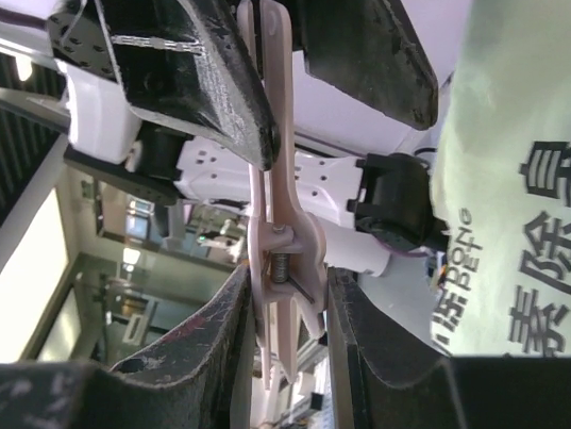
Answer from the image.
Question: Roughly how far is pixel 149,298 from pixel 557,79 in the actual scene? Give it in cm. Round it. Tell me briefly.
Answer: In the real scene, pixel 149,298 and pixel 557,79 are separated by 476 cm, point to point.

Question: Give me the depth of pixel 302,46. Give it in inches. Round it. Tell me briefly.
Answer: Pixel 302,46 appears at a camera distance of 7 in.

